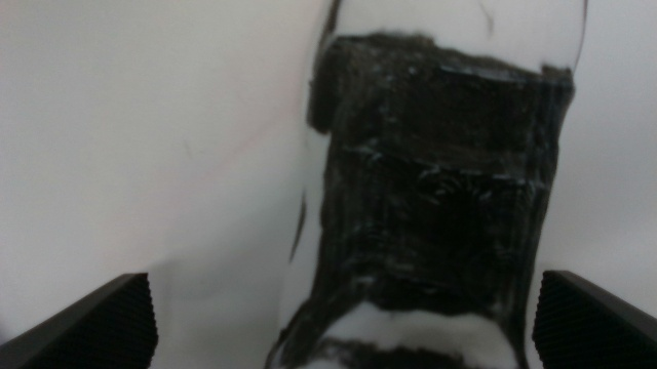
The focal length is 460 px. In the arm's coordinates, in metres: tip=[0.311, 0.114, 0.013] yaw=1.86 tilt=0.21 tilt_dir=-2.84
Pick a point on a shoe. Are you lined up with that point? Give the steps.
Shoe: pixel (431, 195)
Spot straight below the gripper: (350, 311)
Gap right in the image ~ 0.014 m
Gap up in the image ~ 0.034 m
Image right, in the arm's axes = (cos(yaw), sin(yaw)) = (cos(1.86), sin(1.86)) = (-0.285, 0.958)
Image up, in the arm's axes = (-sin(yaw), cos(yaw)) = (-0.958, -0.285)
Move = gap right * image right + gap up * image up = 0.014 * (-0.285, 0.958) + 0.034 * (-0.958, -0.285) = (-0.037, 0.004) m
Goal = tip + move = (0.311, 0.114) + (-0.037, 0.004) = (0.274, 0.118) m
Length of the move = sqrt((-0.037)**2 + 0.004**2) = 0.037 m
Lined up (within 0.02 m)? 0.037 >= 0.02, so no
